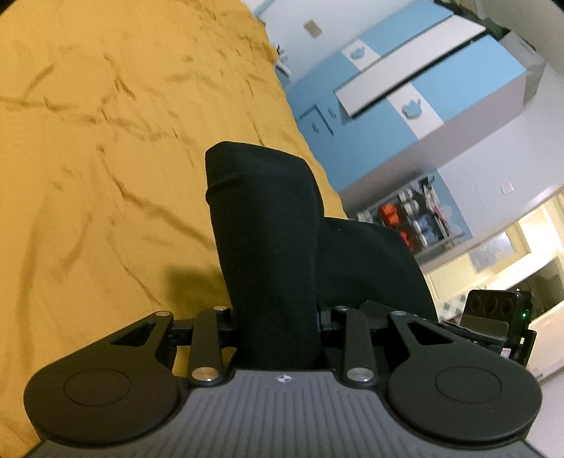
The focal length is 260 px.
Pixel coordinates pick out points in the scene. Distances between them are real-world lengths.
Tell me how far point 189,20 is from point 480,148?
2.048 metres

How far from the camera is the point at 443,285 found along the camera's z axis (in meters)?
3.216

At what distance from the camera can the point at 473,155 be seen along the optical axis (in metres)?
1.570

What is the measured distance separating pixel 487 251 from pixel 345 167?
2.814m

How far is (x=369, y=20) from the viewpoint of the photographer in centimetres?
162.9

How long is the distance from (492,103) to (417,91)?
21.24 inches

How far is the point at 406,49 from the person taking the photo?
1442 mm

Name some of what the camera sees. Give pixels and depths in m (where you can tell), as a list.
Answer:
- black pants (268,225)
- bed (105,141): 0.248 m

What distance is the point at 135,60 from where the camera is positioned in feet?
1.163

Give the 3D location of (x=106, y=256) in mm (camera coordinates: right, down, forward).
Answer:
(-157, 19, 193)

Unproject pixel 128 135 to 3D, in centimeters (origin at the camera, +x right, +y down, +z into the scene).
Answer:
(-20.4, -13.0, 28.4)

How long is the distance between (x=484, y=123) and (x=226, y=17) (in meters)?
1.751

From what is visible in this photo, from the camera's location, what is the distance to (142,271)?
216 millimetres

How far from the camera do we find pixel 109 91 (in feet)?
0.927

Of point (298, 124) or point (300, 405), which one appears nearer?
point (300, 405)

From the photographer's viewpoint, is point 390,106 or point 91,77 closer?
point 91,77

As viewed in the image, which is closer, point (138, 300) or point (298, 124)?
point (138, 300)

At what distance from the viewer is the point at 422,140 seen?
138.3cm
